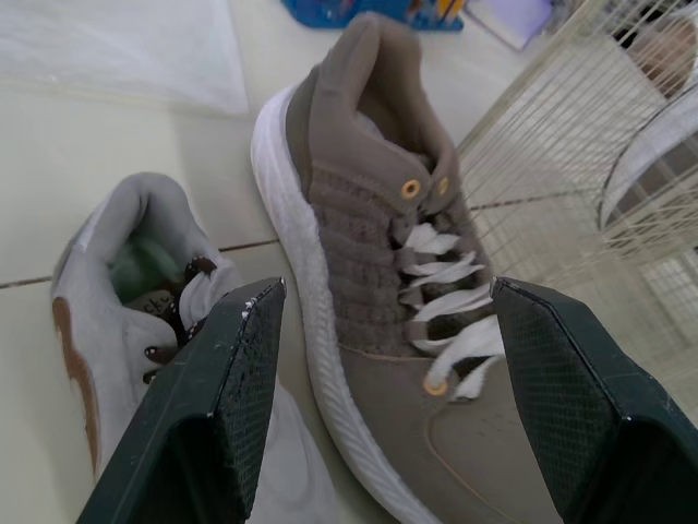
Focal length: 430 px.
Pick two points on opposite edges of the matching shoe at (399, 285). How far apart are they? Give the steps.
True span ≈ 8.9 cm
Endpoints: (303, 312), (487, 261)
Apparent span = √((487 − 303)² + (312 − 261)²) = 191 px
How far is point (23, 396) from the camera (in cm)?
14.6
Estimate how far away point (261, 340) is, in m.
0.08
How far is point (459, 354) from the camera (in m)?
0.17
